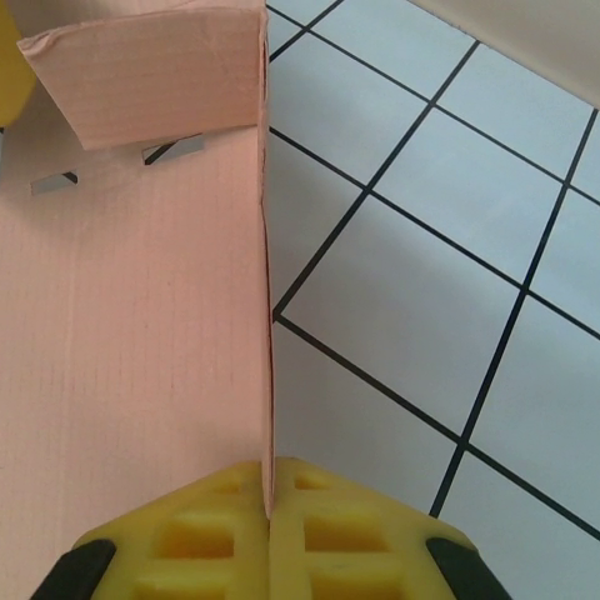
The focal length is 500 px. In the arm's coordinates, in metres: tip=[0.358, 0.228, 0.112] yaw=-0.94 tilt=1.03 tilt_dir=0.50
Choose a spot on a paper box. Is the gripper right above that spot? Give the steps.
Paper box: at (63, 346)
Spot straight below the gripper: (208, 544)
Gap right in the image ≈ -0.050 m
Gap up in the image ≈ 0.042 m
Image right, in the arm's axes = (cos(yaw), sin(yaw)) = (cos(-0.94), sin(-0.94)) = (0.590, -0.808)
Image up, in the arm's axes = (-sin(yaw), cos(yaw)) = (0.808, 0.590)
Move = gap right × image right + gap up × image up = -0.050 × (0.590, -0.808) + 0.042 × (0.808, 0.590) = (0.004, 0.065) m
New position = tip + move = (0.358, 0.228) + (0.004, 0.065) = (0.362, 0.293) m
Distance to move = √(0.004² + 0.065²) = 0.065 m
Lined up (within 0.02 m)? 0.065 ≥ 0.02, so no
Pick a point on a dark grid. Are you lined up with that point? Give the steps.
Dark grid: at (365, 188)
Spot straight below the gripper: (208, 544)
Gap right in the image ≈ 0.079 m
Gap up in the image ≈ 0.180 m
Image right, in the arm's axes = (cos(yaw), sin(yaw)) = (cos(-0.94), sin(-0.94)) = (0.590, -0.808)
Image up, in the arm's axes = (-sin(yaw), cos(yaw)) = (0.808, 0.590)
Move = gap right × image right + gap up × image up = 0.079 × (0.590, -0.808) + 0.180 × (0.808, 0.590) = (0.192, 0.042) m
New position = tip + move = (0.358, 0.228) + (0.192, 0.042) = (0.550, 0.270) m
Distance to move = √(0.192² + 0.042²) = 0.197 m
Lined up (within 0.02 m)? 0.197 ≥ 0.02, so no
